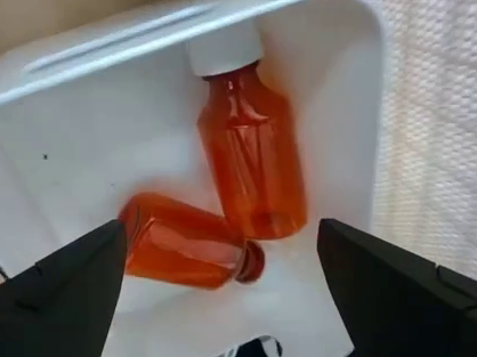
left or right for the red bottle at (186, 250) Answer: Confirmed: left.
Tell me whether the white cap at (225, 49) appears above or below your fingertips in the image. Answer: The white cap at (225, 49) appears above the fingertips in the image.
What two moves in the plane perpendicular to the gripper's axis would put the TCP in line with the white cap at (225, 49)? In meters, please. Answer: Go 0.004 m right and 0.049 m up.
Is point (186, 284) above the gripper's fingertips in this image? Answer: No.
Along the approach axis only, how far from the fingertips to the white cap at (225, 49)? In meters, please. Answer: About 0.066 m.
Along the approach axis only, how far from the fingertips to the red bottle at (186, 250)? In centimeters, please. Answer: 6.4 cm forward.
